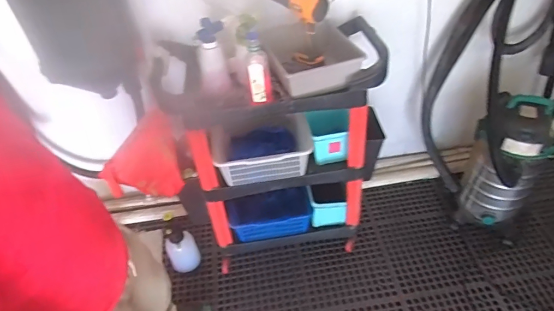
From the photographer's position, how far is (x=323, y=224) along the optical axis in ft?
5.93

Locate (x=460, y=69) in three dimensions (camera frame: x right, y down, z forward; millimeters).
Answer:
(779, -367, 1665)

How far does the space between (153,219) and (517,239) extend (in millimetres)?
1747

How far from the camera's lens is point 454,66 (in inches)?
66.13

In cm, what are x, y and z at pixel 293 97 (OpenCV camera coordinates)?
(5.6, -19.5, 132.8)

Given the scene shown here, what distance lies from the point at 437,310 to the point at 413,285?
13.5cm

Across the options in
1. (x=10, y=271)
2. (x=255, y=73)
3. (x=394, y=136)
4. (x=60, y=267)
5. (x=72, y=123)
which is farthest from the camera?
(x=394, y=136)

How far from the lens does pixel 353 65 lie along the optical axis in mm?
1331

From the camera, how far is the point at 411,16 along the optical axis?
152.8cm

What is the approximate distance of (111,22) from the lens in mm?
1368

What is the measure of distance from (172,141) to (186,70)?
29.3 centimetres

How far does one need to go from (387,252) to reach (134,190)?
1151 millimetres

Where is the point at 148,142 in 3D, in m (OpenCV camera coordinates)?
(-0.483, -0.050, 1.505)

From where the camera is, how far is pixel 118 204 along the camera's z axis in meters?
1.96

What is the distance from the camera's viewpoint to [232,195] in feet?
5.08

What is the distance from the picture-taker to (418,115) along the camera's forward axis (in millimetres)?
1879

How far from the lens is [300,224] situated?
68.88 inches

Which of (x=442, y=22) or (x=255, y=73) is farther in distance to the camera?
(x=442, y=22)

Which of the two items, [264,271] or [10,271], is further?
[264,271]

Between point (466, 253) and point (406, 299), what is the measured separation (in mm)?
377

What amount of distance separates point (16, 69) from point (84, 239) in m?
1.15

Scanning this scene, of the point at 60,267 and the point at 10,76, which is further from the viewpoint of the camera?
the point at 10,76

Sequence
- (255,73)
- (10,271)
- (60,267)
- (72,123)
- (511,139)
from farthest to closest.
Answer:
(72,123) > (511,139) > (255,73) > (60,267) > (10,271)
